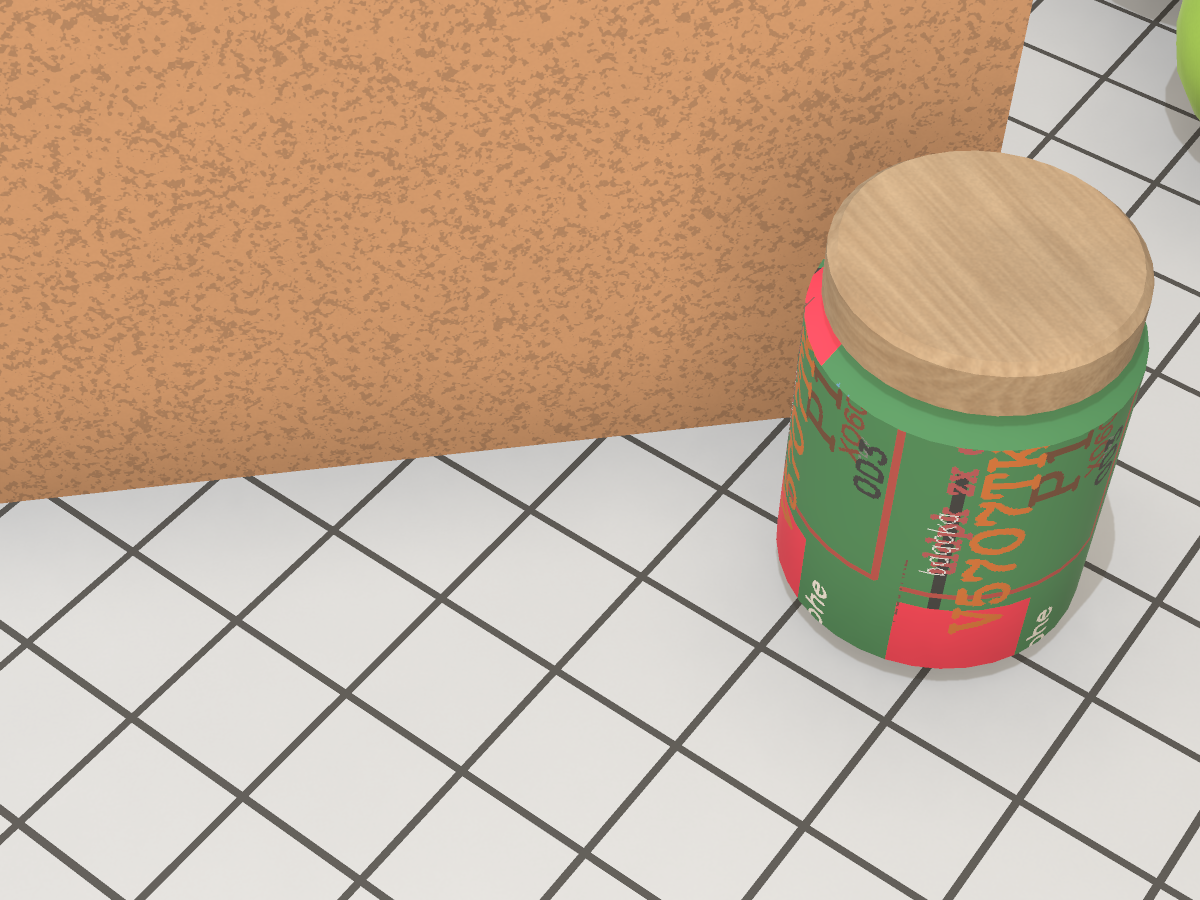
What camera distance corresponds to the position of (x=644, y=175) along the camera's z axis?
43.8cm

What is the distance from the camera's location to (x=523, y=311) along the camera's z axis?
464 mm

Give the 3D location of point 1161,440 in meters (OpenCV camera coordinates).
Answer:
(0.140, -0.002, 0.503)

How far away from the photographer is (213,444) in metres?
0.481

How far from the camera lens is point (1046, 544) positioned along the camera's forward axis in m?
0.422

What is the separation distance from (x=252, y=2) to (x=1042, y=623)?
21.5 centimetres

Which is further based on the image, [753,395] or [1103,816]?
[753,395]

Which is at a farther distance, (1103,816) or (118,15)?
(1103,816)

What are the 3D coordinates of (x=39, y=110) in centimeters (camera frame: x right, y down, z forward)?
(-11.1, -6.7, 40.0)

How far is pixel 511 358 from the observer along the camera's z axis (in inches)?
18.69

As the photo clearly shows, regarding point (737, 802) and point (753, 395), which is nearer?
point (737, 802)

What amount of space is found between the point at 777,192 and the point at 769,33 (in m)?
0.044

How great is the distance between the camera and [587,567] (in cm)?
47.4

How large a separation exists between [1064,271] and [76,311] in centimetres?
21.1

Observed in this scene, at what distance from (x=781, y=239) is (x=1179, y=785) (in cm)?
14.8

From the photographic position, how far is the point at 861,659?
0.458 metres

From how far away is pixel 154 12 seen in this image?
1.271 feet
